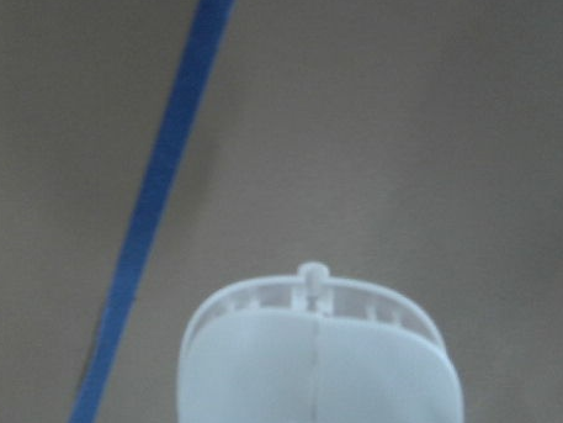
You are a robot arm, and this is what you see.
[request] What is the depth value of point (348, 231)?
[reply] It's roughly 0.217 m from the lens.
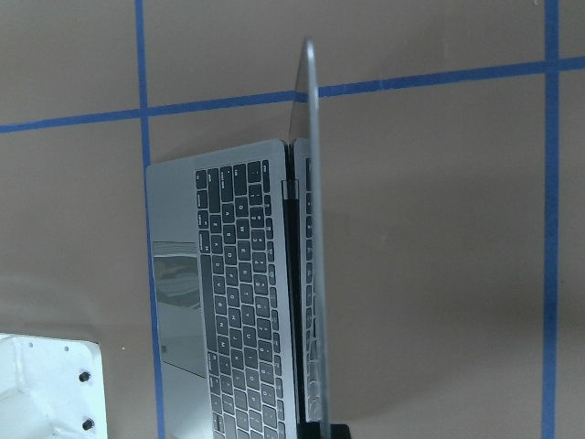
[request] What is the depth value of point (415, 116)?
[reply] It's roughly 0.370 m from the lens.
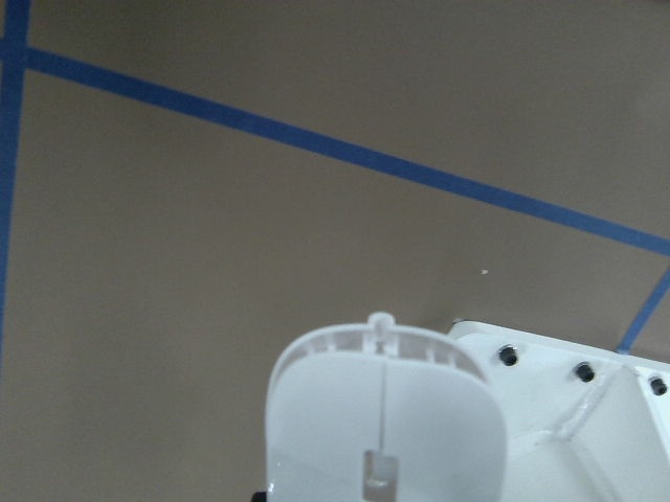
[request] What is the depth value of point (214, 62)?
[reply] It's roughly 0.240 m from the lens.
